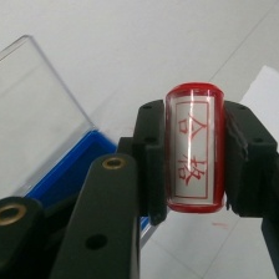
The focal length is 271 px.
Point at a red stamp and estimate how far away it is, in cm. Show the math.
Position in the image: (193, 149)
Edge pixels: (194, 82), (194, 212)
Apparent size = 212 - 82 = 130 px
Actual size ≈ 4.8 cm
Distance = focal length · actual size / apparent size = 271 · 4.8 / 130 = 10.0 cm
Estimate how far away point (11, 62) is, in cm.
25.6
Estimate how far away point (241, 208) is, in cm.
9.1
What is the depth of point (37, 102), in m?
0.242
